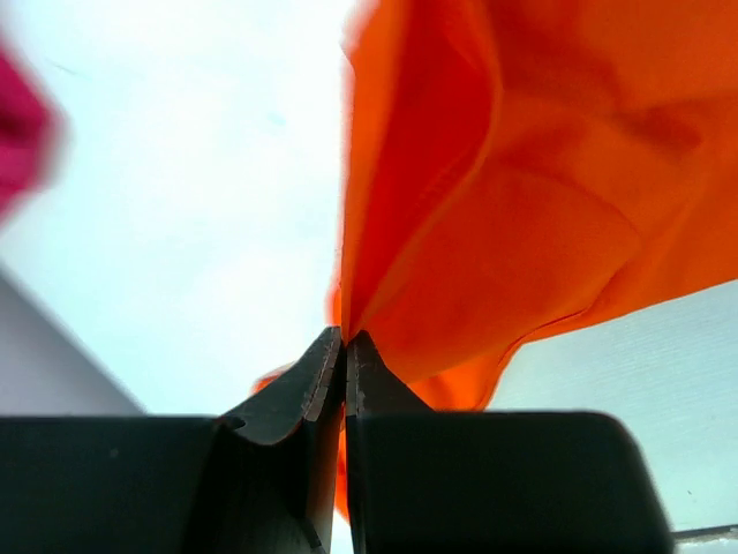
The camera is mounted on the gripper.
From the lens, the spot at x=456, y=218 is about 0.24 m away.
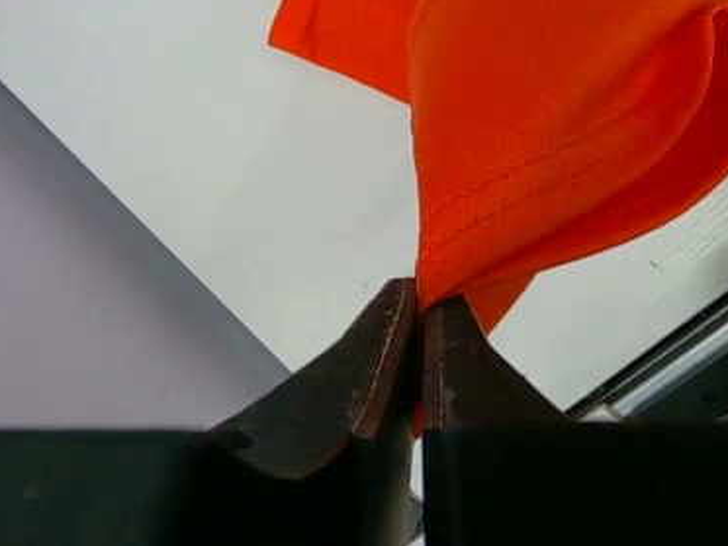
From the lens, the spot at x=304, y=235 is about 0.48 m away.
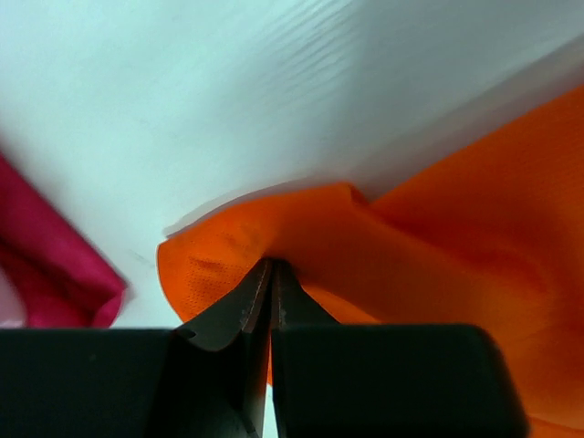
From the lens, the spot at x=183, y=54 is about 0.10 m away.
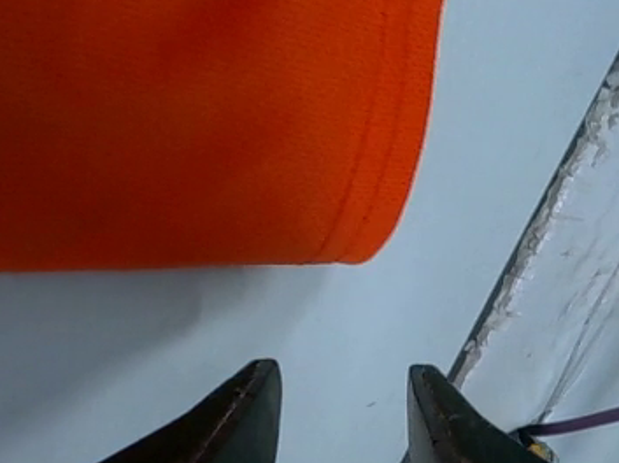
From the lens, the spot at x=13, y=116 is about 0.10 m away.
